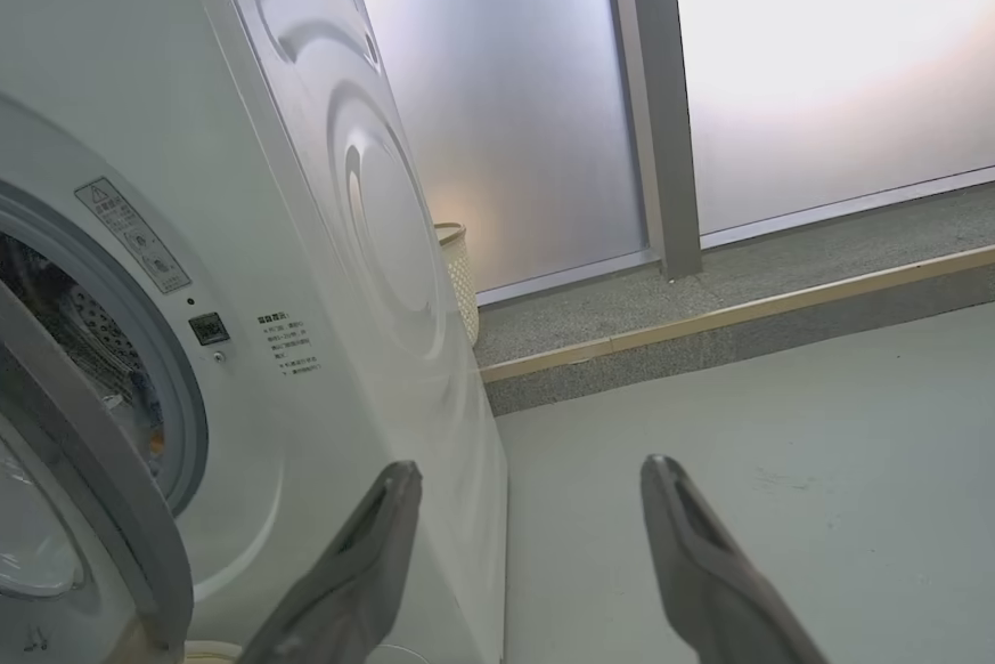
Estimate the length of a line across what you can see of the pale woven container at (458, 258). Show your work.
Real size ~ 22.3 cm
Edges: (448, 223), (478, 322)
Size in the image = sqrt((478 - 448)**2 + (322 - 223)**2) = 103 px
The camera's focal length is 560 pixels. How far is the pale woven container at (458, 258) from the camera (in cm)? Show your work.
Distance from the camera = focal length * real size / size in the image = 560 * 22.3 / 103 = 121.2 cm
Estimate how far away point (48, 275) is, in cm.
43.8
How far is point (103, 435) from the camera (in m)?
0.294
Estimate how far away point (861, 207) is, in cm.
140.3
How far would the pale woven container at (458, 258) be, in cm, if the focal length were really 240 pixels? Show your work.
Distance from the camera = focal length * real size / size in the image = 240 * 22.3 / 103 = 52.0 cm
